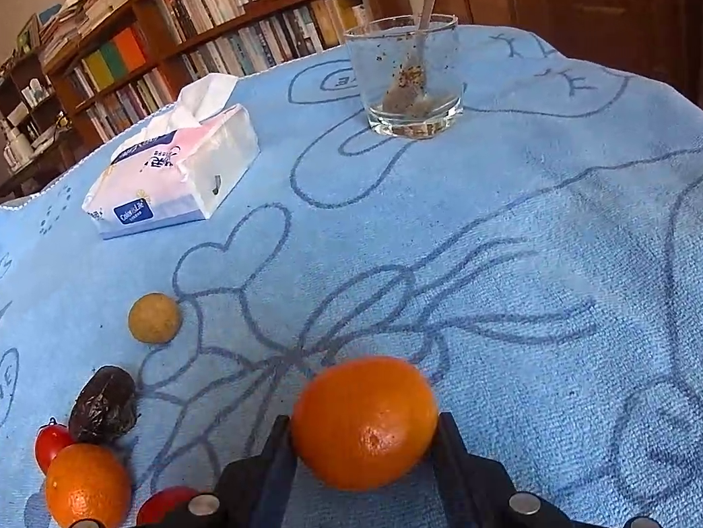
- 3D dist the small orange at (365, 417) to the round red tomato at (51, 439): 15.5 cm
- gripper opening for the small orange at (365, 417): 4.0 cm
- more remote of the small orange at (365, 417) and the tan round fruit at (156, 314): the tan round fruit
